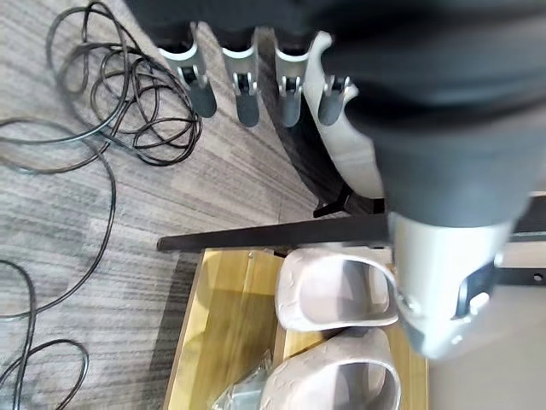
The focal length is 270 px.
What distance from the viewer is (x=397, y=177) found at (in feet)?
0.23

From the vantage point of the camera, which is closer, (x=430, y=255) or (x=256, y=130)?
(x=430, y=255)

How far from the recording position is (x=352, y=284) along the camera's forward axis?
33.1 centimetres

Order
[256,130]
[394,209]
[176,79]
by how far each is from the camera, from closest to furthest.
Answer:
[394,209], [176,79], [256,130]

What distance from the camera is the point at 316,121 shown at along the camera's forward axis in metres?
0.62

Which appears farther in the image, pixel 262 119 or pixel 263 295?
pixel 262 119

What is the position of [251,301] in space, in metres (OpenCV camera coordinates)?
(-0.046, 0.138, 0.446)

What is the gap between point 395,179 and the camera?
2.77 inches

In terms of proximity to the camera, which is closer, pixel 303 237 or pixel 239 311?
pixel 303 237

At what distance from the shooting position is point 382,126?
0.201ft

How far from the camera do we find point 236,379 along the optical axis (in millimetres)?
408

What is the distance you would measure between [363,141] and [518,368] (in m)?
0.45

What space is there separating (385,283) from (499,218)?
0.29 metres

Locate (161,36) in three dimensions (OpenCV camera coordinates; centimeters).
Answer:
(-3.6, -5.6, 8.2)

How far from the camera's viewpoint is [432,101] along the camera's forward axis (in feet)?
0.17

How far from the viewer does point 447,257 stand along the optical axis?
0.08 m

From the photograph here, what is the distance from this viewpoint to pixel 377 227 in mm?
212

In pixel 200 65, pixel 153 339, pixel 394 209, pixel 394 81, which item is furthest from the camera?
pixel 153 339

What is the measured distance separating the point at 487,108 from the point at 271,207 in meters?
0.62

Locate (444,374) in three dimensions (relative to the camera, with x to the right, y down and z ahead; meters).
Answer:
(0.236, 0.219, 0.376)

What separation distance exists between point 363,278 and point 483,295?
0.833 feet

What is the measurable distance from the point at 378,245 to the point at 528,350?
29.5 centimetres

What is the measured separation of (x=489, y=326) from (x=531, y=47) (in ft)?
1.44
